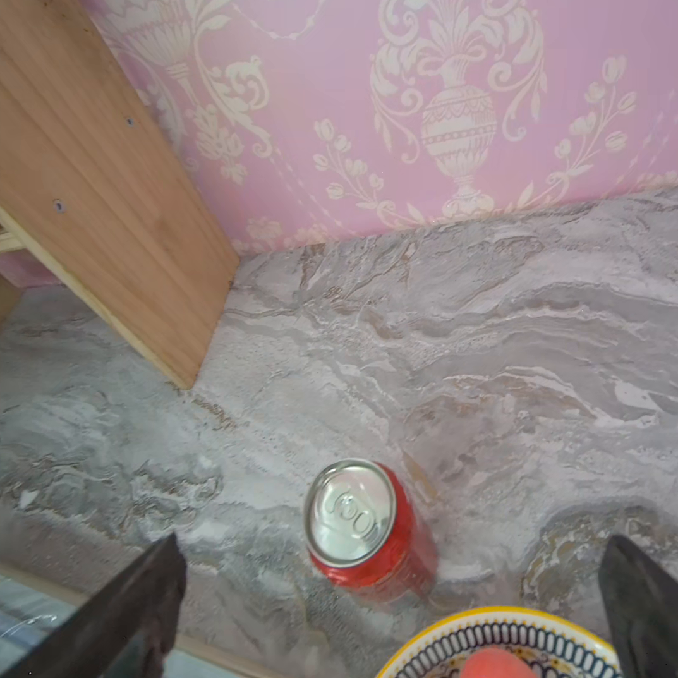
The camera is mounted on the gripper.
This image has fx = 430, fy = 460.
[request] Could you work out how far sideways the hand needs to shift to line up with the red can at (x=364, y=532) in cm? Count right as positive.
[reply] -1.3
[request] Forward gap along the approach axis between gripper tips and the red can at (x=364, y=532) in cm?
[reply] 9.3
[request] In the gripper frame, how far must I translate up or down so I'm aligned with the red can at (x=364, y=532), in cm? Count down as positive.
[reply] 10.9
